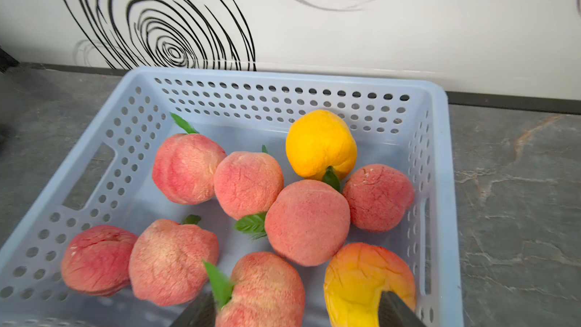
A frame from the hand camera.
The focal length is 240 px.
The distance of the pink peach near (172,249) from the orange-red peach near (189,155) is about 0.08 metres.
Relative to the camera, the orange peach near (308,217) sits at a depth of 0.19 metres.
The orange-red peach near (189,155) is at a depth of 0.24 metres.
